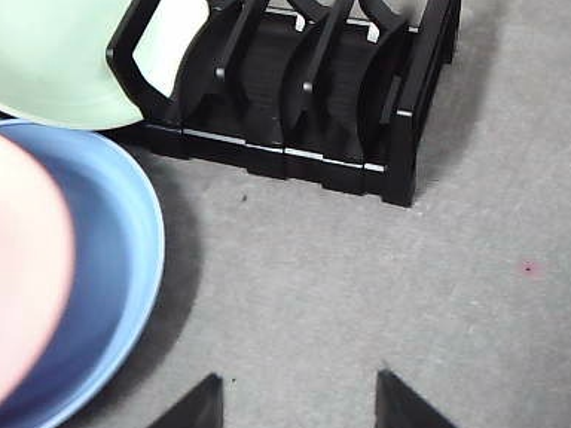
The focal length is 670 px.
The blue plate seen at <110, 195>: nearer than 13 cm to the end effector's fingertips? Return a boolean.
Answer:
false
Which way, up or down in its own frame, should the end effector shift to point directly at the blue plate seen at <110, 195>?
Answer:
down
